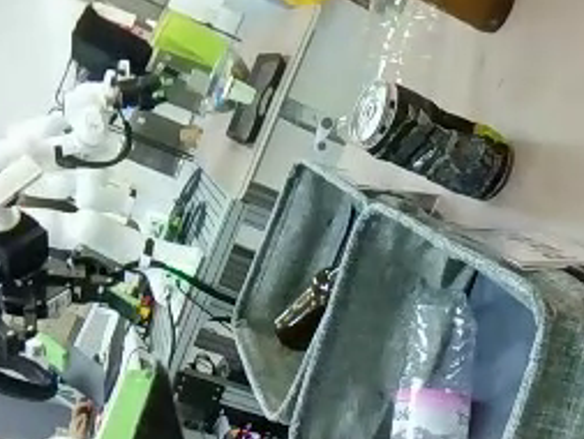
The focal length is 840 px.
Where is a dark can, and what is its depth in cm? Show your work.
Position in the image: (400, 125)
Endpoints: (356, 105), (506, 177)
Span in the image = √((506 - 356)² + (177 - 105)²) = 166 px
Physical span ≈ 13.6 cm
Depth = focal length × physical span / span in the image = 840 × 13.6 / 166 = 68.8 cm
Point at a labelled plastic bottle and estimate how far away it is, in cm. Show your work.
Position in the image: (435, 391)
Endpoints: (396, 404), (470, 411)
Span in the image = √((470 - 396)² + (411 - 404)²) = 74 px
Physical span ≈ 5.1 cm
Depth = focal length × physical span / span in the image = 840 × 5.1 / 74 = 57.9 cm
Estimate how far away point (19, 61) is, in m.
5.193
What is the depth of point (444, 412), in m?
0.548
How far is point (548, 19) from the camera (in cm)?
73.2
